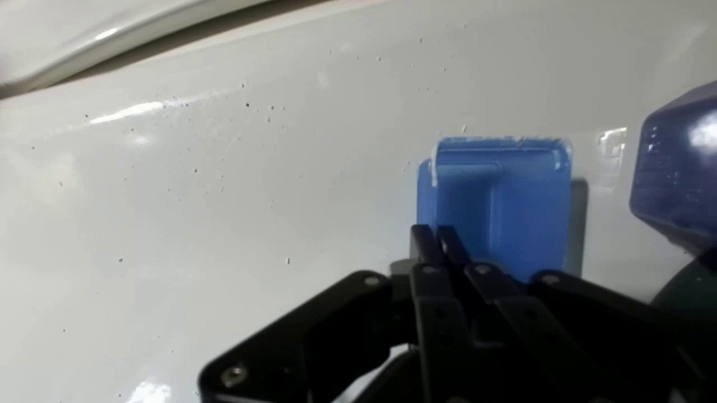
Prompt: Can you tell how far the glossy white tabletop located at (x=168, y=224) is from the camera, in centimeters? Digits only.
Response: 22.3

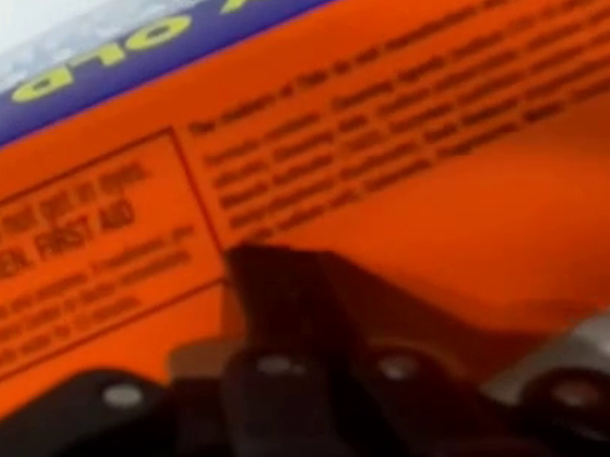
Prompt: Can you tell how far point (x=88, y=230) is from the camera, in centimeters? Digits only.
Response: 15.4

